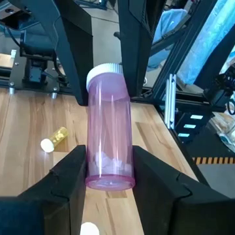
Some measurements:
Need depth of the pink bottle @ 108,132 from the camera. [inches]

4 inches

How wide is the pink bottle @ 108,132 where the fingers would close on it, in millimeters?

21 millimeters

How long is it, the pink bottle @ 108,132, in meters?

0.06 meters

